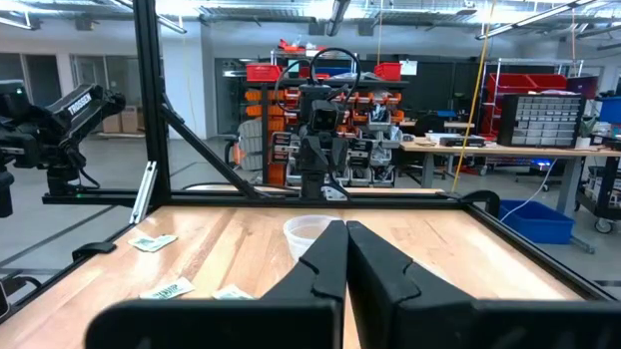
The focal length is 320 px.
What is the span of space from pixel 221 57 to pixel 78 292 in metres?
5.064

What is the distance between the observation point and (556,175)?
367.3cm

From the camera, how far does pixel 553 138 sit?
7.613 feet

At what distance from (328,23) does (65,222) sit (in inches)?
163.79

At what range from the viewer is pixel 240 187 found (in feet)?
2.481

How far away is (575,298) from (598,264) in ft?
7.566

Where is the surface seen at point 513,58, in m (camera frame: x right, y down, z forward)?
(3.062, -1.752, 4.853)

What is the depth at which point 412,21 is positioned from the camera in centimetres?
469.5

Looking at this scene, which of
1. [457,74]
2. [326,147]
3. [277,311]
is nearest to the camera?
[277,311]

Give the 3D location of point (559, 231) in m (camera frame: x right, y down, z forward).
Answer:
(1.799, 0.415, 2.308)

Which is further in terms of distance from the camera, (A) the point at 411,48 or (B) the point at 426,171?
(A) the point at 411,48

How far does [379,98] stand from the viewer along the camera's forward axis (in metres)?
2.153

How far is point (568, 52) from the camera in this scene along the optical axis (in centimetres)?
473.7

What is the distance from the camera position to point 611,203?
2449mm

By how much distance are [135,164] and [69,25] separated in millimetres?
2532

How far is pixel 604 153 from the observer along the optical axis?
7.279 ft

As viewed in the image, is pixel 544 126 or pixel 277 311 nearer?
pixel 277 311
